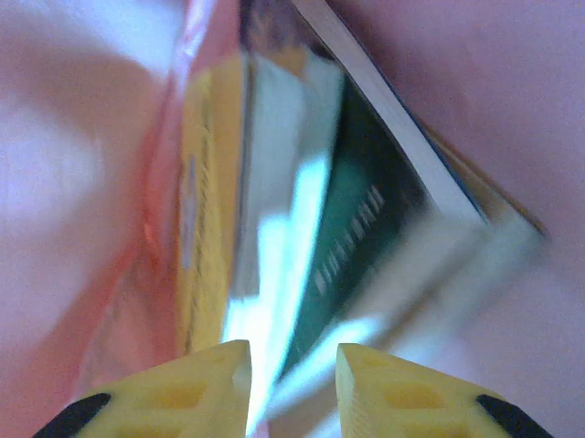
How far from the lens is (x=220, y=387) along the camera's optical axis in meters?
0.07

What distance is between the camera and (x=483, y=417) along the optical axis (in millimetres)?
57

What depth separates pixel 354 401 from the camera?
0.226 feet

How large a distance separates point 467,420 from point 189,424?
0.145 ft

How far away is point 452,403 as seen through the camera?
6.1 centimetres

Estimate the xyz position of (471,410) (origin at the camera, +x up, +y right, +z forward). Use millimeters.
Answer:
(-31, 29, 59)

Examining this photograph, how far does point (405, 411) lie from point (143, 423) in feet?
0.14

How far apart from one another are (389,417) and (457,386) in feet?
0.05

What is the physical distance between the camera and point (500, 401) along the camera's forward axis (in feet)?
0.20

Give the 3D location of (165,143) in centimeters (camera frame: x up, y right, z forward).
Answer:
(6.2, -10.0, 28.4)

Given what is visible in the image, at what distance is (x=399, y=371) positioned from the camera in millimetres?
71

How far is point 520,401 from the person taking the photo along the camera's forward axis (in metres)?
0.09

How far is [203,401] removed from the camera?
0.06 m

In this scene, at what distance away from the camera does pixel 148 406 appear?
0.215 feet

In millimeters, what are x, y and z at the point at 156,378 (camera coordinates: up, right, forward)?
(-30, -26, 69)
